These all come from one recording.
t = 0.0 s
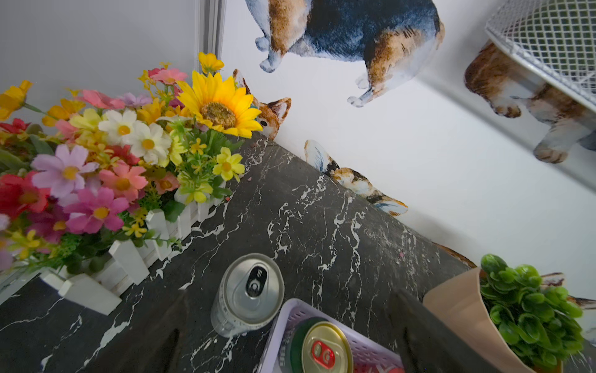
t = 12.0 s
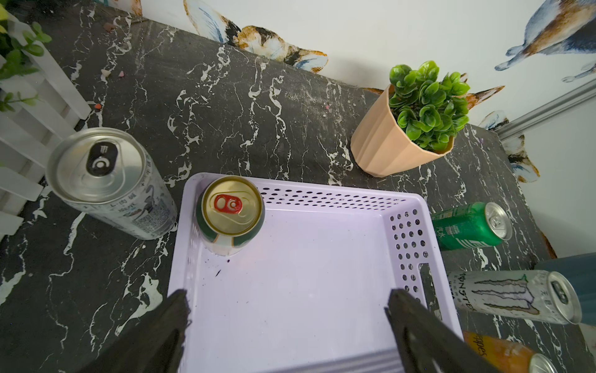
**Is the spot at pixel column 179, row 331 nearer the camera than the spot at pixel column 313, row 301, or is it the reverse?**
the spot at pixel column 179, row 331

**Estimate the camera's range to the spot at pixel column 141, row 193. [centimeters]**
roughly 15.4 centimetres

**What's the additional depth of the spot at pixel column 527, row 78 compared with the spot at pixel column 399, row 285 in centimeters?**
roughly 15.5 centimetres

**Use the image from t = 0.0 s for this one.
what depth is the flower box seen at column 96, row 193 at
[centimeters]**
roughly 14.3 centimetres

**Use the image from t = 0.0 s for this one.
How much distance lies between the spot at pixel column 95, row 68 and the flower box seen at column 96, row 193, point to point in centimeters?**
roughly 21.6 centimetres

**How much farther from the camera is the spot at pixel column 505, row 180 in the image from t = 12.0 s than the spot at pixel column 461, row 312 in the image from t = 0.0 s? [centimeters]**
25.6 centimetres

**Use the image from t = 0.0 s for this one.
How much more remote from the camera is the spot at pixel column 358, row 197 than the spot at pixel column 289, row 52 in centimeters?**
roughly 10.7 centimetres

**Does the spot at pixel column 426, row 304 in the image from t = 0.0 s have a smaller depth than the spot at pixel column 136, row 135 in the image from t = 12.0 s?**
no

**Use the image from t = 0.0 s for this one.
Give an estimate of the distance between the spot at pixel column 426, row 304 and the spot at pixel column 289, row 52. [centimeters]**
roughly 51.3 centimetres

